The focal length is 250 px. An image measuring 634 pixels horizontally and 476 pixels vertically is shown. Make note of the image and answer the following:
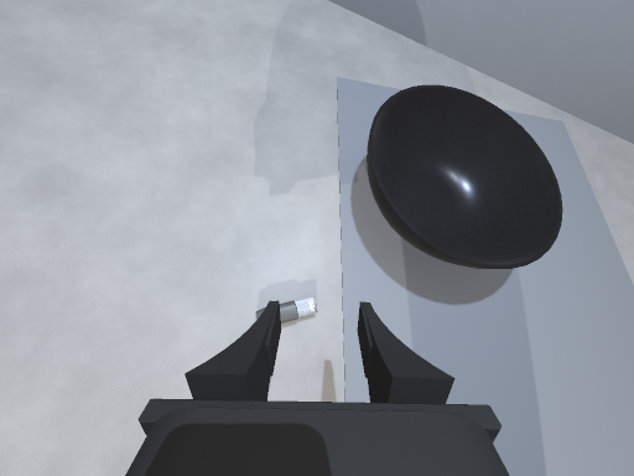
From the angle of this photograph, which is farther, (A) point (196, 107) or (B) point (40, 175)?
(A) point (196, 107)

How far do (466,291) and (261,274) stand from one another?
183 millimetres

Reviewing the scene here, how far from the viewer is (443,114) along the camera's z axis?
24.1 centimetres

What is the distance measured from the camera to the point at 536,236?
198 millimetres

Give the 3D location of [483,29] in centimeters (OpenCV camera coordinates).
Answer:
(34.0, -42.6, 50.7)

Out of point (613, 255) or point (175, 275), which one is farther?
point (613, 255)

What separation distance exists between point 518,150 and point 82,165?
0.376 metres

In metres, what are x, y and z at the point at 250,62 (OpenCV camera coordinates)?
(-0.073, -0.192, 0.272)

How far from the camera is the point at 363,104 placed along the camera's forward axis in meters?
0.283

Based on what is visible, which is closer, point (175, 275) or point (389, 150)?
point (175, 275)

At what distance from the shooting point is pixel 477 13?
49.0 cm

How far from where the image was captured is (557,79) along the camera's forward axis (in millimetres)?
538

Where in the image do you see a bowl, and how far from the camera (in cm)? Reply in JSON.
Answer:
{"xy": [462, 179], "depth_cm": 26.0}

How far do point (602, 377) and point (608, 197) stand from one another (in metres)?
0.226

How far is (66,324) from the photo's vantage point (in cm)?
16.2

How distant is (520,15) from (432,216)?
0.538 metres

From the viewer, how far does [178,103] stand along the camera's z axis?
236 millimetres

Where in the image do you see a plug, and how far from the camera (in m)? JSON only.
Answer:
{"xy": [295, 309], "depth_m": 0.180}

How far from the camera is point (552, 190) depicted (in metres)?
0.208
